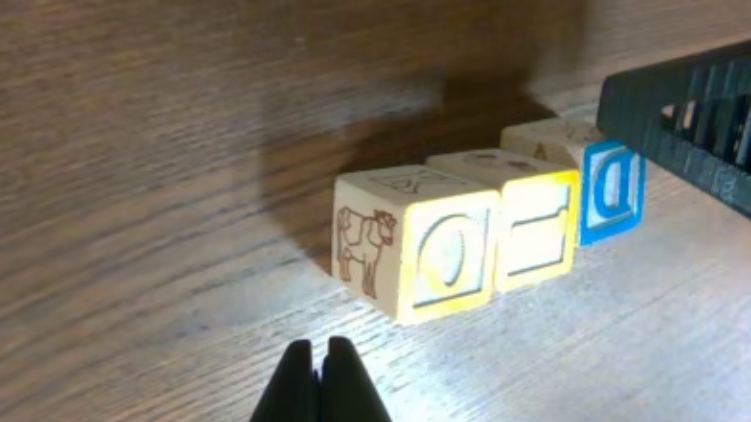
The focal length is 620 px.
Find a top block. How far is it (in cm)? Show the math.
Position in the image: (564, 140)
Endpoints: (546, 120), (633, 227)
Apparent size = sqrt((633 - 546)**2 + (227 - 120)**2) = 138 px
True size ~ 4.1 cm
Distance from the camera = focal length * true size / apparent size = 620 * 4.1 / 138 = 18.4 cm
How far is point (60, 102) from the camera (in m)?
0.128
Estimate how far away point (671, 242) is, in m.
0.259
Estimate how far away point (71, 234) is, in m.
0.134
